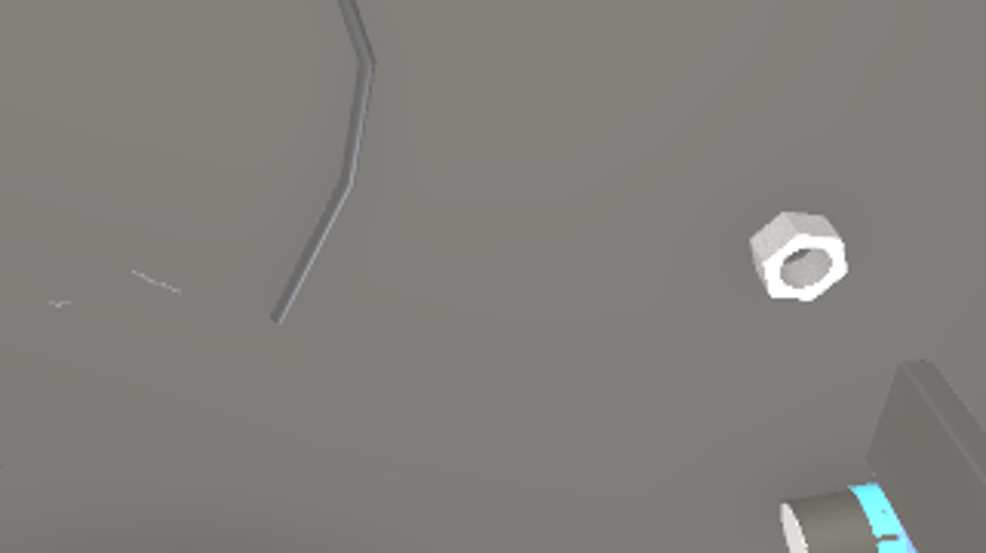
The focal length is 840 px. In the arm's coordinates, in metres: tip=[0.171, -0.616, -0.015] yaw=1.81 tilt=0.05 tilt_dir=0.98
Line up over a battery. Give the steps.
Battery: pixel (876, 542)
Where the gripper would land: (424, 134)
Gap right in the picture ≈ 0.111 m
Gap up in the picture ≈ -0.107 m
Picture right, in the arm's axes = (cos(yaw), sin(yaw)) = (cos(1.81), sin(1.81)) = (-0.237, 0.972)
Picture up, in the arm's axes = (-sin(yaw), cos(yaw)) = (-0.972, -0.237)
Move = gap right * picture right + gap up * picture up = 0.111 * (-0.237, 0.972) + (-0.107) * (-0.972, -0.237) = (0.078, 0.133) m
Target = tip + move = (0.171, -0.616) + (0.078, 0.133) = (0.249, -0.483) m
Length of the move = sqrt(0.078^2 + 0.133^2) = 0.154 m
Already lined up (within 0.02 m)? 0.154 >= 0.02, so no
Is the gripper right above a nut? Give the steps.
Nut: pixel (803, 268)
Where the gripper would land: (424, 134)
Gap right in the picture ≈ 0.080 m
Gap up in the picture ≈ -0.033 m
Picture right, in the arm's axes = (cos(yaw), sin(yaw)) = (cos(1.81), sin(1.81)) = (-0.237, 0.972)
Picture up, in the arm's axes = (-sin(yaw), cos(yaw)) = (-0.972, -0.237)
Move = gap right * picture right + gap up * picture up = 0.080 * (-0.237, 0.972) + (-0.033) * (-0.972, -0.237) = (0.013, 0.086) m
Target = tip + move = (0.171, -0.616) + (0.013, 0.086) = (0.184, -0.530) m
Length of the move = sqrt(0.013^2 + 0.086^2) = 0.087 m
Lined up (within 0.02 m)? 0.087 >= 0.02, so no
